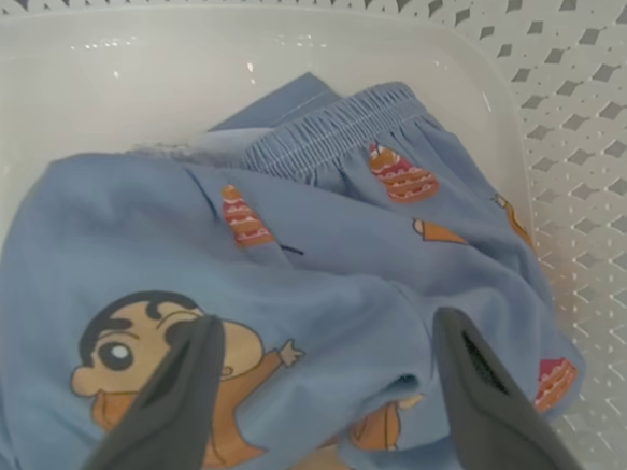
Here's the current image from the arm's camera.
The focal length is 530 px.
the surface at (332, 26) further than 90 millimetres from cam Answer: yes
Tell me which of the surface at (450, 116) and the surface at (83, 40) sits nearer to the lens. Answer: the surface at (83, 40)
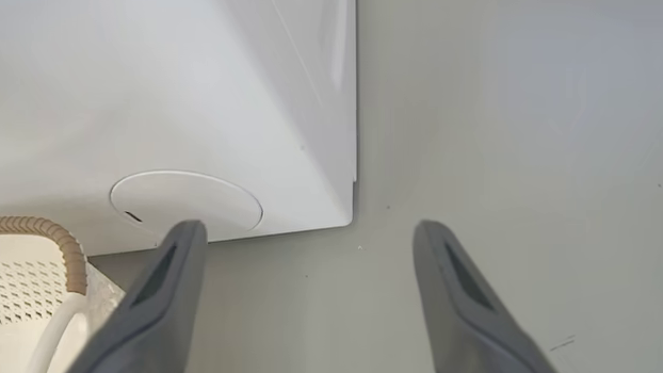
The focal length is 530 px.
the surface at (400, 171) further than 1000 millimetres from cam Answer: no
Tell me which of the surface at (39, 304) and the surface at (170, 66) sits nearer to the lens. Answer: the surface at (170, 66)
